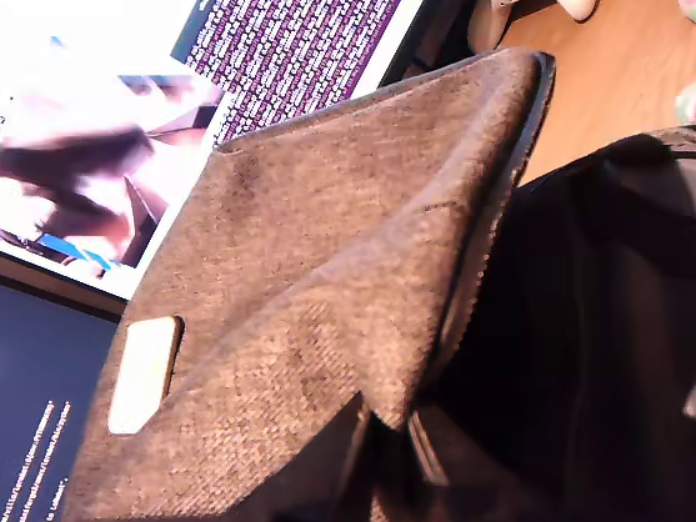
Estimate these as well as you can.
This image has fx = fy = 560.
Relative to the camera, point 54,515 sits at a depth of 46.2 cm.
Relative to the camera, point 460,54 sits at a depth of 66.6 cm.
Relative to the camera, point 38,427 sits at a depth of 47.2 cm.
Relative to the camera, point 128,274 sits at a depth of 52.3 cm.
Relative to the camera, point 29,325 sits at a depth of 49.0 cm.
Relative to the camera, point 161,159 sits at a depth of 50.4 cm.
